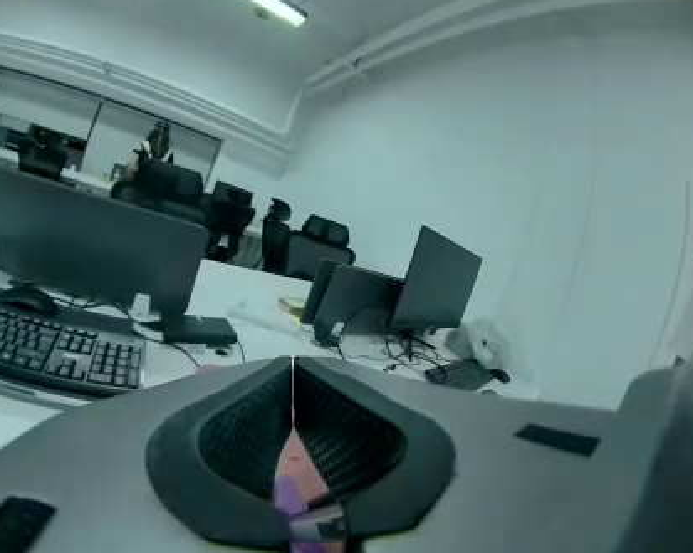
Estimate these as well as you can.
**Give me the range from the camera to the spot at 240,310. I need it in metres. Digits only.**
0.731

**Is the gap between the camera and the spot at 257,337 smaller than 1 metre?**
Yep

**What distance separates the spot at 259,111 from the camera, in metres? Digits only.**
2.694

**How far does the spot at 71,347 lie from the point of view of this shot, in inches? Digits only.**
9.9

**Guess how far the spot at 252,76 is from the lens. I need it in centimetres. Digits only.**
246.1

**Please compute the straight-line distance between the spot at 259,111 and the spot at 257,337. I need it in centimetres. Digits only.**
317.5

